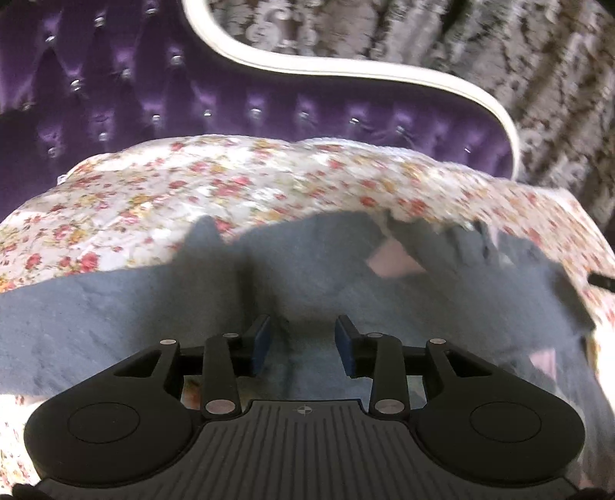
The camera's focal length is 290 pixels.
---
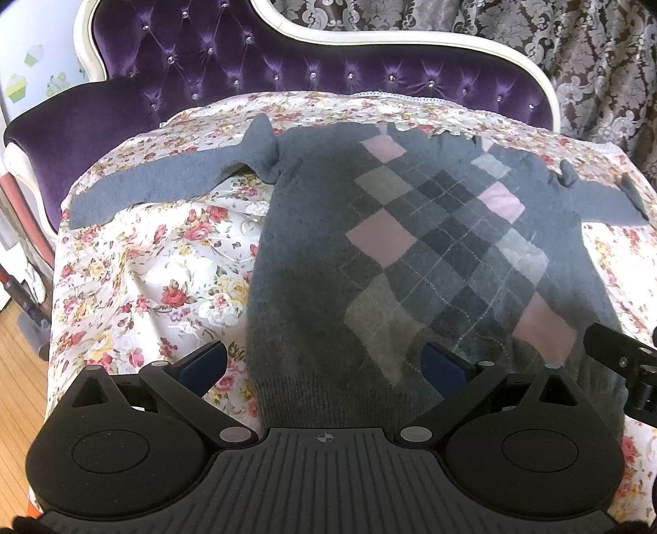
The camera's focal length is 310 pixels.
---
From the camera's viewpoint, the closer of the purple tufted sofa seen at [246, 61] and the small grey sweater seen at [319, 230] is the small grey sweater.
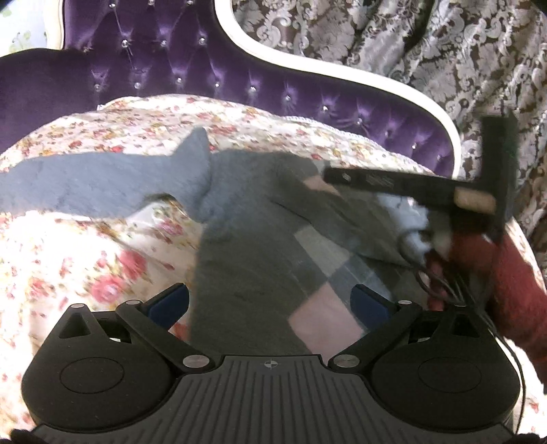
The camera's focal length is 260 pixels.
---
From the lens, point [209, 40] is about 48.5 cm away.
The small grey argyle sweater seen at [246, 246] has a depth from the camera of 22.8 cm.
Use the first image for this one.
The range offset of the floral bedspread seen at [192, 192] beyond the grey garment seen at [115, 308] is 13.3 cm.
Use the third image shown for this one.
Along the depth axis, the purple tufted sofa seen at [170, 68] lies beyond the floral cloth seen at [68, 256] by 33.1 cm.
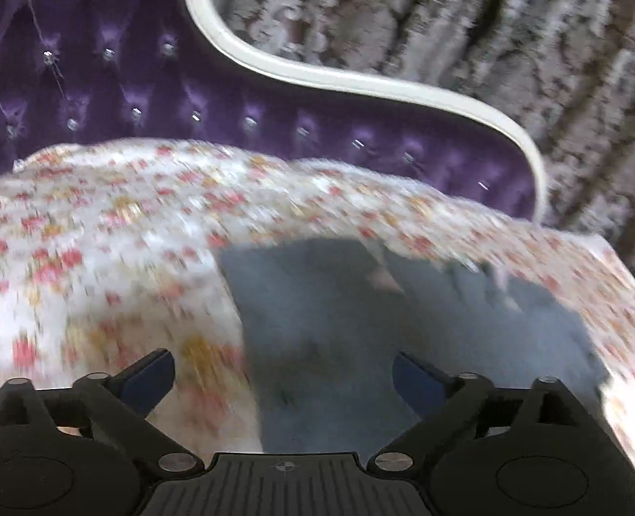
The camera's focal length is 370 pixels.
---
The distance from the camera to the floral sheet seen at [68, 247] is 27.4 cm.
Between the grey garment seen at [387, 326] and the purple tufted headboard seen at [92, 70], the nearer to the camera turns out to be the grey garment.
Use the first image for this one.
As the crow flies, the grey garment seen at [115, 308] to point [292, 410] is 18.5 cm.
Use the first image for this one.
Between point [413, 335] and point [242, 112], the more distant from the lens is point [242, 112].
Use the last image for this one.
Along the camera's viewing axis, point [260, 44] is 54.0 cm out.
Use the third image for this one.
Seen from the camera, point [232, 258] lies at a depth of 21.4 cm.
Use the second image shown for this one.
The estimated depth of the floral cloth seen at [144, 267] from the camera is 23.5 cm.
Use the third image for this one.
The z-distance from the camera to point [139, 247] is 19.4 cm.
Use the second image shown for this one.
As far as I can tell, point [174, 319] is 19.7 cm from the camera.
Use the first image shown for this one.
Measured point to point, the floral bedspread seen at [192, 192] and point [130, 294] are 16.0 cm apart.
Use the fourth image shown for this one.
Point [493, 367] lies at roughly 30.1 cm from the camera.
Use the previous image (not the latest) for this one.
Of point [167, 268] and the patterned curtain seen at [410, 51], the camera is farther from the patterned curtain seen at [410, 51].
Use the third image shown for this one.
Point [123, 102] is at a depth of 46.5 cm.
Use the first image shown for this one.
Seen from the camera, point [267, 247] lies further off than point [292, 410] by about 18.3 cm.
